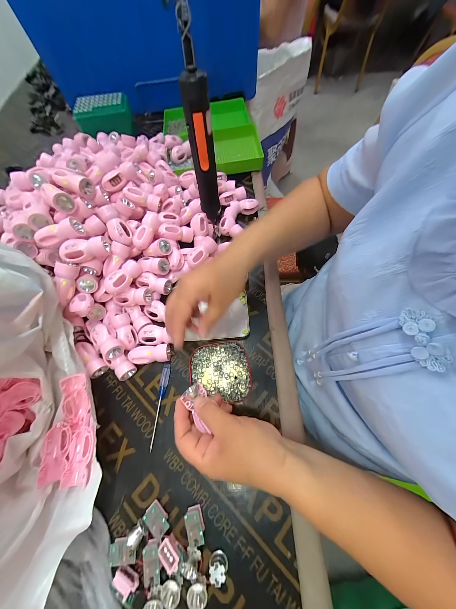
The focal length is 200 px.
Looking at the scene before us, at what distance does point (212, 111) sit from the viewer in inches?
24.73

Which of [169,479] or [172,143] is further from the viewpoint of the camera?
[172,143]

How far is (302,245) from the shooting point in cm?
34.8

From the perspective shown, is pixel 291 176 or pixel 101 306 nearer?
pixel 101 306

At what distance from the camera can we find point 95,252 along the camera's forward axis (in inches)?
12.42

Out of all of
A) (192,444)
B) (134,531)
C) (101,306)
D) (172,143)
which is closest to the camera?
(192,444)

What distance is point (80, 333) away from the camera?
35.9 cm

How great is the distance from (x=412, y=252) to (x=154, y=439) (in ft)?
1.28

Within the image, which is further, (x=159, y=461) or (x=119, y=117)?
(x=119, y=117)

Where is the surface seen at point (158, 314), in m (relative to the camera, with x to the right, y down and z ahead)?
(-0.126, 0.019, 0.361)

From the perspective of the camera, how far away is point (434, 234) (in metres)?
0.15

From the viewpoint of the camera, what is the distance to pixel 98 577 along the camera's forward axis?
0.24 metres

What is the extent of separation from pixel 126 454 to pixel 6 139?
40.81 inches

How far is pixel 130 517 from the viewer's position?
27.2 centimetres

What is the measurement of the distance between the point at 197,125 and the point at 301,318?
314 millimetres

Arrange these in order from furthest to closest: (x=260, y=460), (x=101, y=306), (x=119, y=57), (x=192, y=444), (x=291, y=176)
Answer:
(x=291, y=176) > (x=119, y=57) > (x=101, y=306) > (x=192, y=444) > (x=260, y=460)

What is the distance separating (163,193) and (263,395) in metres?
0.42

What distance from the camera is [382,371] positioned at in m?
0.17

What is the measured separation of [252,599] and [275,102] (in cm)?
126.7

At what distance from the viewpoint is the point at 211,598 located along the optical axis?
235 mm

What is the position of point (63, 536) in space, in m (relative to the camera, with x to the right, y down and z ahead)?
(-0.183, 0.258, 0.221)

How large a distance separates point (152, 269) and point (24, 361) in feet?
0.72

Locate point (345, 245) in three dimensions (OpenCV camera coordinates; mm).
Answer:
(126, -63, 213)
